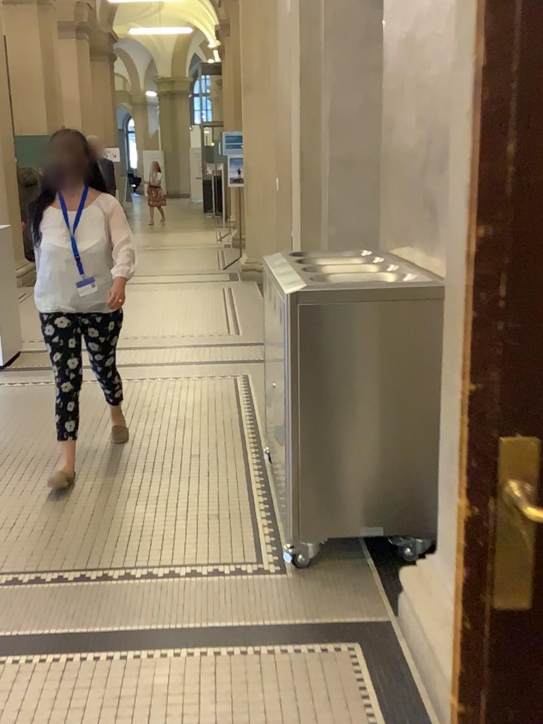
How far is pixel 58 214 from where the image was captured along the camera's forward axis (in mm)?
3841

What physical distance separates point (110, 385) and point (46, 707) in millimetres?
1870

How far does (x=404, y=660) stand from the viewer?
246 cm

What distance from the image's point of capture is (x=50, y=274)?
389cm

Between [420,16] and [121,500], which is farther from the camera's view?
[121,500]

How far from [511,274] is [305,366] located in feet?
5.81

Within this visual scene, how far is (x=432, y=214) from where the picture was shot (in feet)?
9.82

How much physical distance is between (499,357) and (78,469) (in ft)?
10.7

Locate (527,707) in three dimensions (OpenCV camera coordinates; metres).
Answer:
(0.34, 0.46, 1.13)

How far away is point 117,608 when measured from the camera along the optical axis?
279 centimetres

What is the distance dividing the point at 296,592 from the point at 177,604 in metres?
0.41

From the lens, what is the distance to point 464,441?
1138 millimetres

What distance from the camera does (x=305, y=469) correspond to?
285cm

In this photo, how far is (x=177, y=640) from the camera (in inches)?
103

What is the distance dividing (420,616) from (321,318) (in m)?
0.98

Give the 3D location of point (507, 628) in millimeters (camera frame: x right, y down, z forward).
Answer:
(300, 339, 1090)

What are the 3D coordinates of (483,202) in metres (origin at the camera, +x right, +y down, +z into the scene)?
(0.25, -0.19, 1.01)

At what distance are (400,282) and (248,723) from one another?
145cm

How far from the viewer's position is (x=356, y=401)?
2.87 metres
